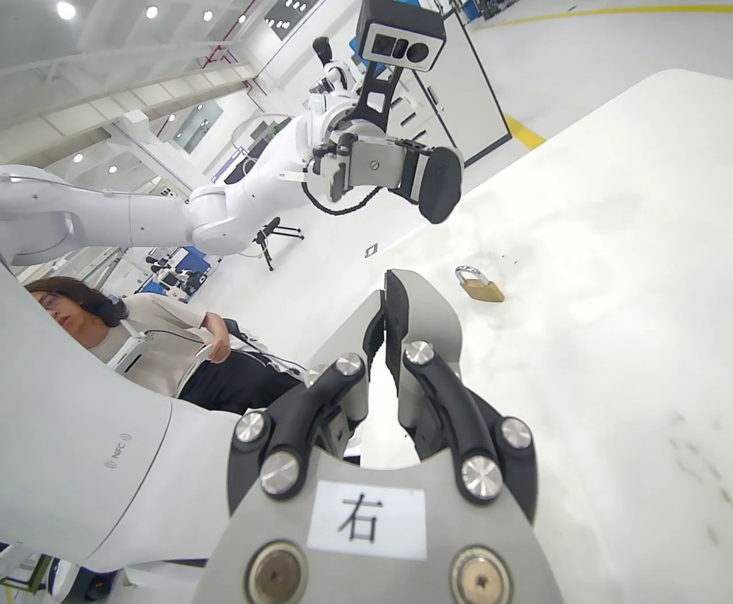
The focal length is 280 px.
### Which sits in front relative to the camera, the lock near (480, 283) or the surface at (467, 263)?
The lock near (480, 283) is closer.

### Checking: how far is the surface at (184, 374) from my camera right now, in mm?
That's 1016 millimeters.

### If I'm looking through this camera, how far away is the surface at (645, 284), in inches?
Approximately 8.8 inches.

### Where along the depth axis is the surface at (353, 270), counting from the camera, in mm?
The camera is 2390 millimeters from the surface at (353, 270).

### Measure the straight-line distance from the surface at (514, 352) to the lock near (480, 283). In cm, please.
Roughly 8.6 centimeters.

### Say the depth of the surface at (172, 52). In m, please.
It's about 4.185 meters away.

